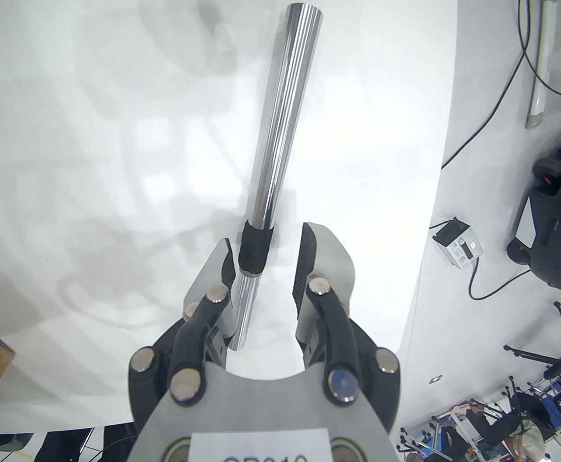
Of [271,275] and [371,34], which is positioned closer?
[371,34]

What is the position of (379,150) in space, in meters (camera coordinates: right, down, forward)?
(0.070, -0.053, 0.133)

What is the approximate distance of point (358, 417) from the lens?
55mm

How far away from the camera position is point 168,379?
0.061m

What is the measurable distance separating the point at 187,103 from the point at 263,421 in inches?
5.27

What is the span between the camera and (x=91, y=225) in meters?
0.134

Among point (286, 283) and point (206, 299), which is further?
point (286, 283)

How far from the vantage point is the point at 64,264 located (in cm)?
14.5

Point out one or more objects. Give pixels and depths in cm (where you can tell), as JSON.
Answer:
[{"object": "chrome rod", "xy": [281, 131], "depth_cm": 11.2}, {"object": "black band", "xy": [253, 249]}]

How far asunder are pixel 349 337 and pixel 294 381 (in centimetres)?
2.1

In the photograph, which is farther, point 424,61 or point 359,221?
point 359,221

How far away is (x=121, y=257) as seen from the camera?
0.486 ft

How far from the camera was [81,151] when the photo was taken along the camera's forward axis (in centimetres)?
11.2

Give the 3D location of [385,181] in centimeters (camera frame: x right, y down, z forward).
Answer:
(7.9, -3.5, 14.4)

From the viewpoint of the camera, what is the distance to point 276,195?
127mm

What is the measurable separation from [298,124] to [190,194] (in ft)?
0.253

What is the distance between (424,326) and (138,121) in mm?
1765

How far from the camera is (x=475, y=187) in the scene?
34.63 inches
